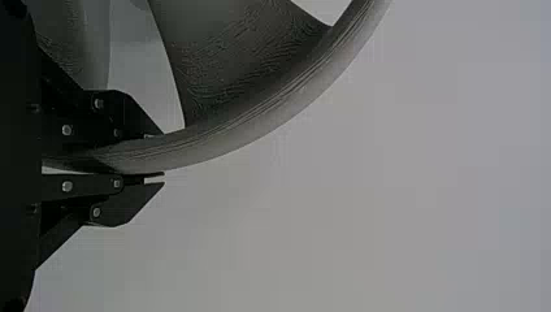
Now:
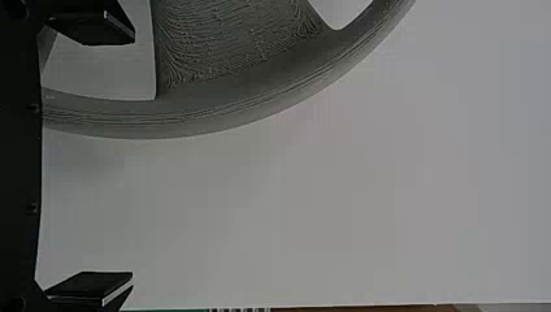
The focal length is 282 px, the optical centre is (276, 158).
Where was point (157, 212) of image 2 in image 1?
[129, 236]
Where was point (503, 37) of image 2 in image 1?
[430, 103]
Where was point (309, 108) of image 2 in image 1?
[266, 153]
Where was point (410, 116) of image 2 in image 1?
[352, 164]
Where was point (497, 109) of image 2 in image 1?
[428, 163]
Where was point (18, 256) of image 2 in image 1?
on the gripper
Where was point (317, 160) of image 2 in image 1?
[271, 198]
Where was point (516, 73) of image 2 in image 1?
[442, 133]
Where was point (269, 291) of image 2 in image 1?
out of view
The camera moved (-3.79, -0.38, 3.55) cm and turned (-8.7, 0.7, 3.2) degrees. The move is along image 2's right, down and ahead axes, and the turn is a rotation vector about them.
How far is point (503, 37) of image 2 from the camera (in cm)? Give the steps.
Same point in image 1: (430, 103)
Lens distortion: small
With the camera's turn undone = (430, 103) rotated by (8.7, -0.7, -3.2) degrees = (428, 48)
Parallax in x = 428 - 503 = -75 px
Pixels from centre = 428 - 276 = 152 px
Depth = (focal length * move right - pixels from centre * move ahead) / parallax = (282 * (-3.79) - 152 * 3.55) / (-75) = (-1068.78 - 539.6) / (-75) = -1608.38 / (-75) = 21.4 cm
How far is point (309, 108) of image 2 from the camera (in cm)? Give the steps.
Same point in image 1: (266, 153)
Lens distortion: small
With the camera's turn undone = (266, 153) rotated by (8.7, -0.7, -3.2) degrees = (261, 110)
Parallax in x = 261 - 309 = -48 px
Pixels from centre = 261 - 276 = -15 px
Depth = (focal length * move right - pixels from centre * move ahead) / parallax = (282 * (-3.79) - (-15) * 3.55) / (-48) = (-1068.78 - (-53.25)) / (-48) = -1015.53 / (-48) = 21.2 cm
